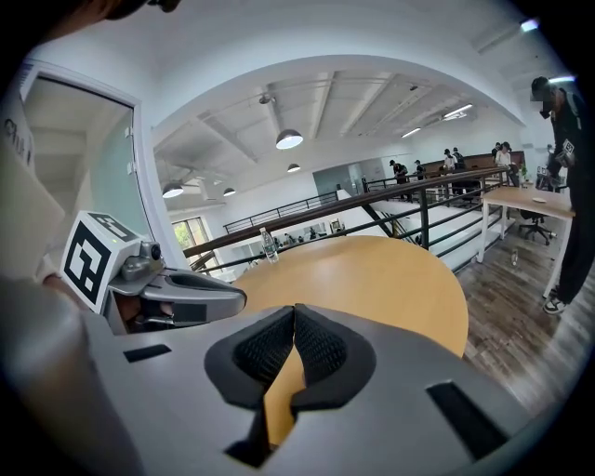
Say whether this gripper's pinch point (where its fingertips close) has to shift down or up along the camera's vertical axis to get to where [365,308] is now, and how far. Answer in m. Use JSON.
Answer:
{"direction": "down", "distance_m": 0.154}

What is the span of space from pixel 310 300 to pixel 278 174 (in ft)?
20.228

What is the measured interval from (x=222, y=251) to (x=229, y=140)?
464.0 cm

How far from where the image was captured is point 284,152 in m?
5.541

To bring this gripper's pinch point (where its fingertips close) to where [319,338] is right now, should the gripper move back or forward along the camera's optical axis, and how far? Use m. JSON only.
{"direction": "back", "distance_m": 0.035}

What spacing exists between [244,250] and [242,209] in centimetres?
195.0

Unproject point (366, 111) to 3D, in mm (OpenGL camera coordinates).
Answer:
(2381, 4232, -3556)

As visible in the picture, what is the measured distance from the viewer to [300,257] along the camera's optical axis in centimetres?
82.3

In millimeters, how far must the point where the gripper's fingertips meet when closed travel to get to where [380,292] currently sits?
401

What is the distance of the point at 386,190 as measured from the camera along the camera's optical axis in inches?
36.50

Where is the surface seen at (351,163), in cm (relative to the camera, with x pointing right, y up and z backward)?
(247.4, 323.8, -568.5)

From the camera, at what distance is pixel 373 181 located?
5523mm

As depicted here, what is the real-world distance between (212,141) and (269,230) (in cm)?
411.9

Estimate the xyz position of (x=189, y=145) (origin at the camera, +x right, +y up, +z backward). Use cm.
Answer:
(-294.0, 244.1, -287.1)

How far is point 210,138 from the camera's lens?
302.2 centimetres

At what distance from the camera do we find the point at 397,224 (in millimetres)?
4458

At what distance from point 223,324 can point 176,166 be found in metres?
5.201

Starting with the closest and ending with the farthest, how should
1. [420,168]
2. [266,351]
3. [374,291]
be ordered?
[266,351]
[374,291]
[420,168]

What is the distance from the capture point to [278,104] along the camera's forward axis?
2.859 metres

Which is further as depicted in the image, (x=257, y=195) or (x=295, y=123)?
(x=257, y=195)

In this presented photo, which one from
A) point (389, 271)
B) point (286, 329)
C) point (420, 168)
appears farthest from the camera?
point (420, 168)

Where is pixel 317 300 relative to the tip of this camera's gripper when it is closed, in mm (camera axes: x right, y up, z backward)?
(76, -168, -335)

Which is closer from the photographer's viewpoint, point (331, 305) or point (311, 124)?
point (331, 305)

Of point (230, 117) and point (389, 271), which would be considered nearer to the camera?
point (389, 271)

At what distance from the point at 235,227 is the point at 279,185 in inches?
116.89

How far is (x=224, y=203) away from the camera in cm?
617.4

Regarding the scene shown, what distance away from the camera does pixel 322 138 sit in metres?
5.351
